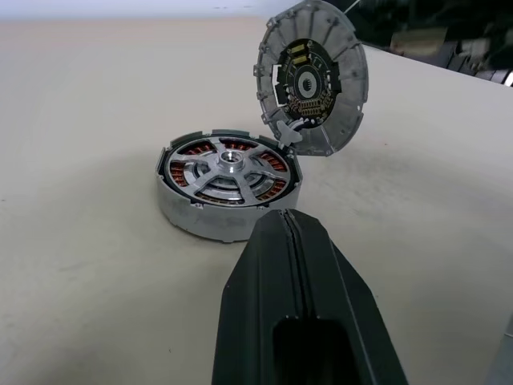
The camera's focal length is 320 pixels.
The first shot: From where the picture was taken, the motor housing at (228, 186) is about 188 millimetres away.
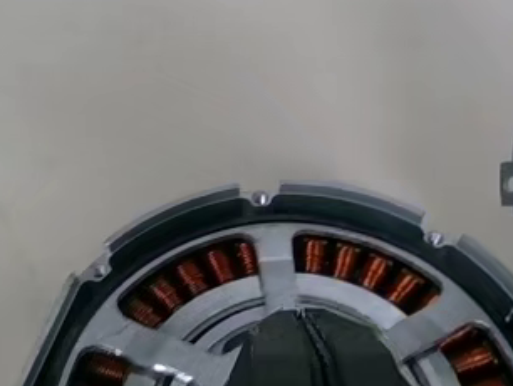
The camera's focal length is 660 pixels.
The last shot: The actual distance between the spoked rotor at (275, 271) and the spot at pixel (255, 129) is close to 64 millimetres.
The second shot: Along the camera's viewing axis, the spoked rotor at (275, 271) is 114 millimetres out.
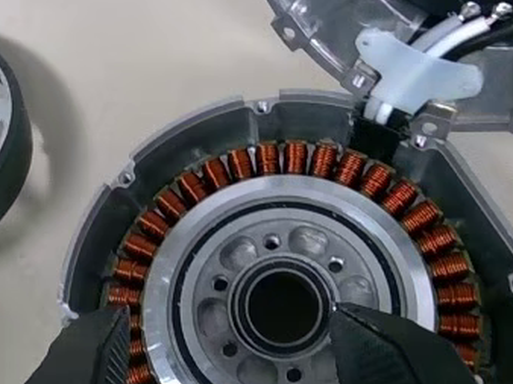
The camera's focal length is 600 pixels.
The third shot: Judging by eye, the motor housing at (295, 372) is 124 millimetres from the camera.
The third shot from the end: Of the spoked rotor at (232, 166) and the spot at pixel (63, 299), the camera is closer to the spot at pixel (63, 299).
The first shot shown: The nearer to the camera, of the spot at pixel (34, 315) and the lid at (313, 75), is the spot at pixel (34, 315).
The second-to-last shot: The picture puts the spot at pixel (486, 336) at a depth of 114 millimetres.
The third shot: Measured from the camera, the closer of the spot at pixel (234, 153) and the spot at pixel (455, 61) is the spot at pixel (455, 61).
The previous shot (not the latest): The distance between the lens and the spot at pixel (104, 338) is 107 millimetres.
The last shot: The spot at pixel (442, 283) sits 130 millimetres from the camera.
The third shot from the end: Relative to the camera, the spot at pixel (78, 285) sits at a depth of 152 millimetres.
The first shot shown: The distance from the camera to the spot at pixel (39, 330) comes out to 132 millimetres.
